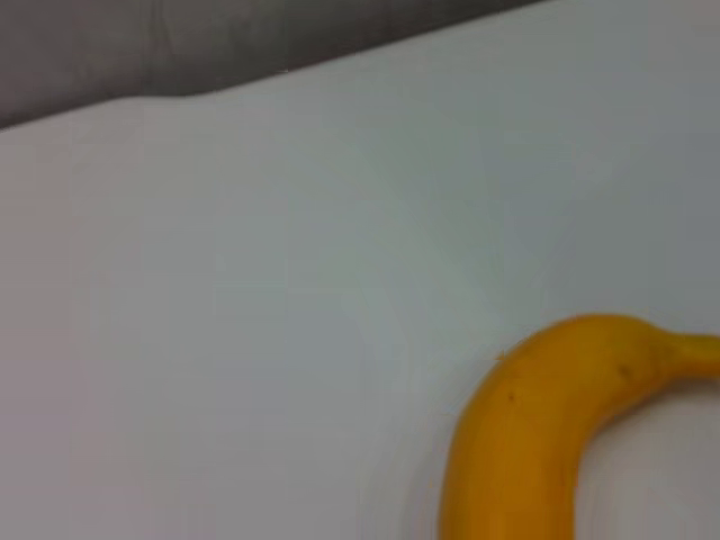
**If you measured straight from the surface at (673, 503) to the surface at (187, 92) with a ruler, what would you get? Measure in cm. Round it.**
approx 38cm

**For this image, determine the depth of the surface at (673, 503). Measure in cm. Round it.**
The camera is 23cm from the surface at (673, 503).

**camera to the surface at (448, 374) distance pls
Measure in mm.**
277mm.

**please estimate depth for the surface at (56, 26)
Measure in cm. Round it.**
About 41cm.

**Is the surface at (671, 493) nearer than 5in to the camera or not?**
no

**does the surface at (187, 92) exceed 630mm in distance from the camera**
no

